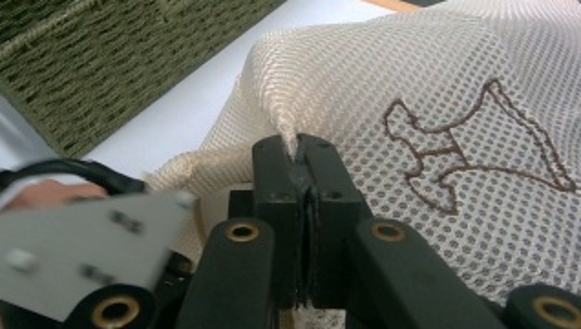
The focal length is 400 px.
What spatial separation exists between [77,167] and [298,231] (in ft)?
0.41

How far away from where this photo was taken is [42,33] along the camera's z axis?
279mm

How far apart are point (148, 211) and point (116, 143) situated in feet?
0.81

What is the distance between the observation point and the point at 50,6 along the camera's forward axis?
1.610 ft

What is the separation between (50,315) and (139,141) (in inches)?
10.25

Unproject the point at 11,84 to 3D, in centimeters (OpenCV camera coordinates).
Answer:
(-21.0, -6.0, 27.9)

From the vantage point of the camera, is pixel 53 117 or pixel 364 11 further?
pixel 364 11

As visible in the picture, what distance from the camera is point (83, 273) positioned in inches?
5.17

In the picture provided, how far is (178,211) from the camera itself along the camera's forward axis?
0.513ft

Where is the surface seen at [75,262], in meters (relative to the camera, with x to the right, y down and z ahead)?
(-0.073, 0.033, 0.130)

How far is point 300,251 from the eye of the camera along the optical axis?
85 mm

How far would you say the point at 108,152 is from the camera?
360 mm

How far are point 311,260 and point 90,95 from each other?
31.9cm

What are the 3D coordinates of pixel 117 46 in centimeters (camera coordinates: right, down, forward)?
(-15.1, -10.3, 33.1)

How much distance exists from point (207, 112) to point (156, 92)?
0.192 feet

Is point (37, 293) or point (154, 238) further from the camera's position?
point (154, 238)

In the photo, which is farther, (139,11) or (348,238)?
(139,11)

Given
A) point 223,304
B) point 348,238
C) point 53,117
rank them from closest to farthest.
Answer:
point 223,304, point 348,238, point 53,117

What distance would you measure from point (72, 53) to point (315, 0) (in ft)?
0.93

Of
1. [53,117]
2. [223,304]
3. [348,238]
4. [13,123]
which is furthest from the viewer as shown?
[13,123]

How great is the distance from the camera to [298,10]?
0.46 meters

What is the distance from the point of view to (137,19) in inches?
13.12

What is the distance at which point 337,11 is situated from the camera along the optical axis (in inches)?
17.76
